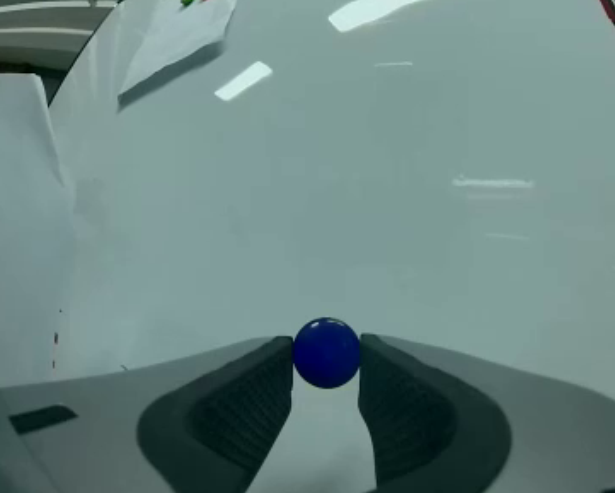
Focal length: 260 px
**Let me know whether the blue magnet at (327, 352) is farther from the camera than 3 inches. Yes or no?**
Yes.

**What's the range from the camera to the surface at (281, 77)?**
Around 7.9 inches.

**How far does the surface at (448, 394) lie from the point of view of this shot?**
Around 2.4 inches.

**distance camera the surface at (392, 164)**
Around 6.1 inches.

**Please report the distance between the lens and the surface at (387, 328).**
Around 5.7 inches.

